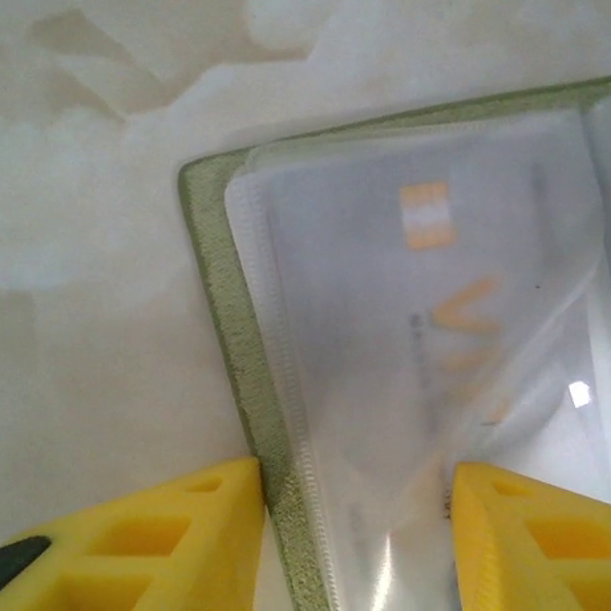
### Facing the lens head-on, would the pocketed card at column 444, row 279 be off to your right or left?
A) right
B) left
B

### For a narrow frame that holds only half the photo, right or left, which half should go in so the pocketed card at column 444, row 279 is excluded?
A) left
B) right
A

